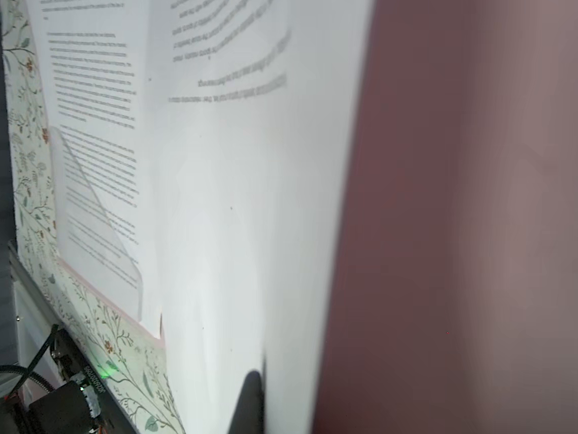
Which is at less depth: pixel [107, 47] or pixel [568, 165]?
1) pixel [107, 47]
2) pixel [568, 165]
2)

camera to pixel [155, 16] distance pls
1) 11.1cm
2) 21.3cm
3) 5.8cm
2)

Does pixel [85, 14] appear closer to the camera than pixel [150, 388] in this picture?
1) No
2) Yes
2)

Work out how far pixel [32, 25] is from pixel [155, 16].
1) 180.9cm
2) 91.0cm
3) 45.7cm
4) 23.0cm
4)

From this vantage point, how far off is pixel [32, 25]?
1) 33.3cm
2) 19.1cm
1)

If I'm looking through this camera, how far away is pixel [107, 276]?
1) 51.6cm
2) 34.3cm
2)

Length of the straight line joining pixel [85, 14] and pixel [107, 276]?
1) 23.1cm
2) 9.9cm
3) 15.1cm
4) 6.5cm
1)

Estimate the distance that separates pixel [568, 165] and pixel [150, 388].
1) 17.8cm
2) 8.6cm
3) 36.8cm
3)

